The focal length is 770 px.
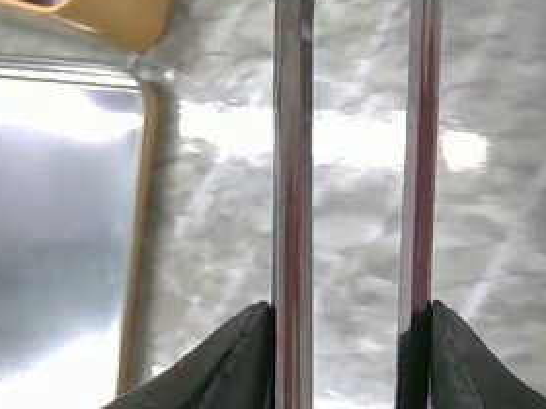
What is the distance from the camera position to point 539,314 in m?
0.236

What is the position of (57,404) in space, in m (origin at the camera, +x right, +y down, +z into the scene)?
(-0.082, 0.077, 0.304)

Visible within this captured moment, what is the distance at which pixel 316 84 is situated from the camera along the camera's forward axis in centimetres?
27.2

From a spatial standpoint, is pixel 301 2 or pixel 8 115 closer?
pixel 301 2

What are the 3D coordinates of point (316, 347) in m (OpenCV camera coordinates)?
(0.015, 0.050, 0.265)

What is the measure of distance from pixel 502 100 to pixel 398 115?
0.115ft

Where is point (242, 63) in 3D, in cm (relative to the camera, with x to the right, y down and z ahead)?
(-1.0, -5.1, 28.4)

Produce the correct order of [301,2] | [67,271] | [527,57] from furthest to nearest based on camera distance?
[67,271] > [527,57] > [301,2]

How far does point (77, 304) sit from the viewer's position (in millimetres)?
304

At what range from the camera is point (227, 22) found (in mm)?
288

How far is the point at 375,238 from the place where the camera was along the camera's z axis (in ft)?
0.851

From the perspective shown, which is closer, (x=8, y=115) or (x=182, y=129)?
(x=182, y=129)

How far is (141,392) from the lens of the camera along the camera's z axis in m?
0.104

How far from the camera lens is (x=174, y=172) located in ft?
0.956

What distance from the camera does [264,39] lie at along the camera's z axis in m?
0.282

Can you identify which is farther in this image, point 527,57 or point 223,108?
point 223,108

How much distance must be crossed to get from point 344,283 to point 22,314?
0.133 meters

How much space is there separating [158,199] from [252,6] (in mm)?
79

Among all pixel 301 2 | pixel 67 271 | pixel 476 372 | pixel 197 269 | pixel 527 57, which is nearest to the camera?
pixel 476 372

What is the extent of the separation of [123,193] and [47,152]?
0.038m

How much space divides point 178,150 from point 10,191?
7.6cm

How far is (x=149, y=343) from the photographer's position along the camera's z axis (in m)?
0.290

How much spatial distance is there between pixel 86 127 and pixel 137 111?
2.3 centimetres
